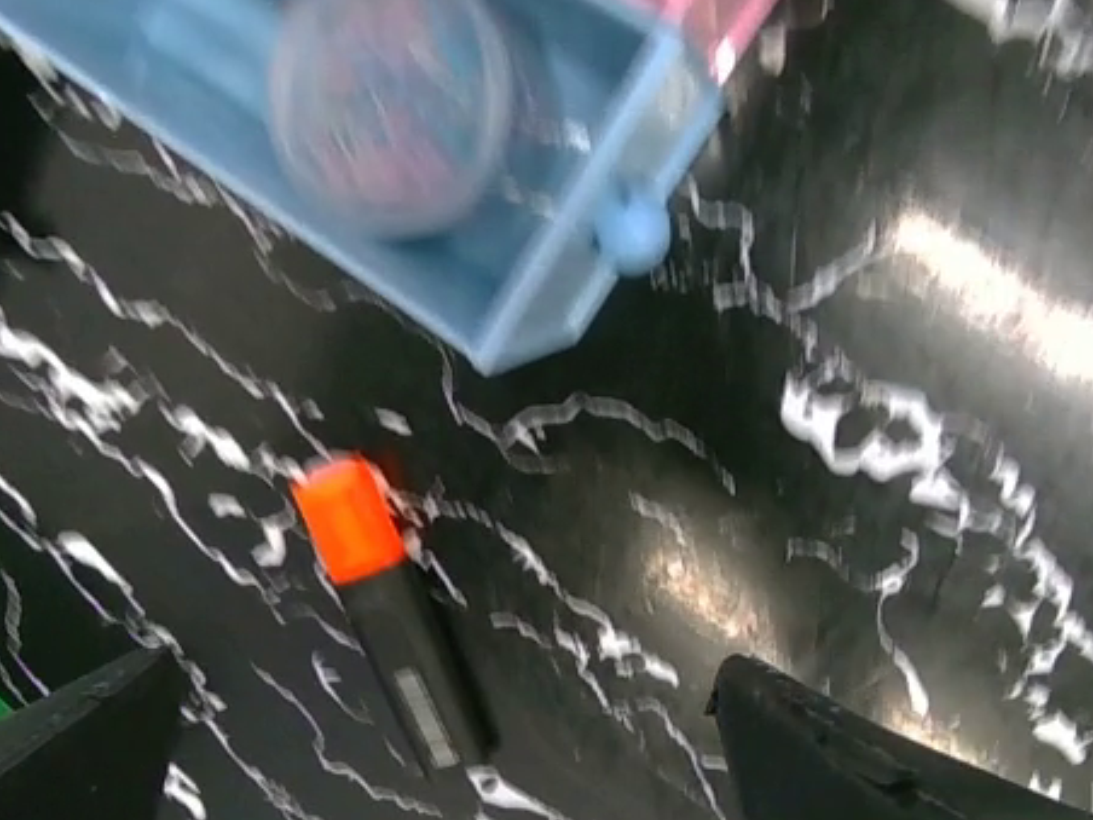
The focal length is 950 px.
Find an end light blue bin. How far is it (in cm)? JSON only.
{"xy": [170, 35], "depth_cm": 28.4}
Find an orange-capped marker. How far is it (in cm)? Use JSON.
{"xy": [342, 501], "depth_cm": 28.7}
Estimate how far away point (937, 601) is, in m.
0.253
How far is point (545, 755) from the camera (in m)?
0.303
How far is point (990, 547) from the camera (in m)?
0.246
